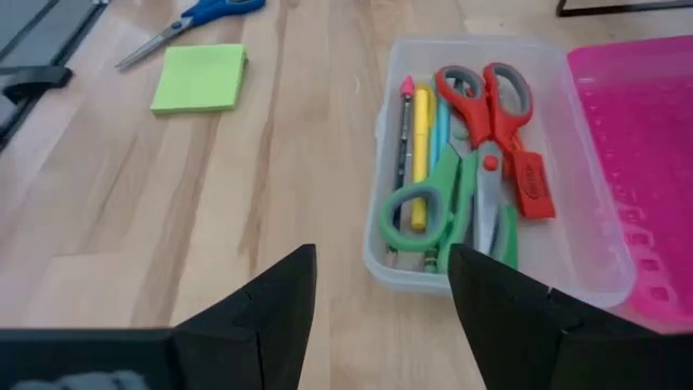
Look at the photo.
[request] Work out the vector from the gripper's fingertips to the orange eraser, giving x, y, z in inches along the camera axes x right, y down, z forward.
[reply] (4.3, -0.6, 4.4)
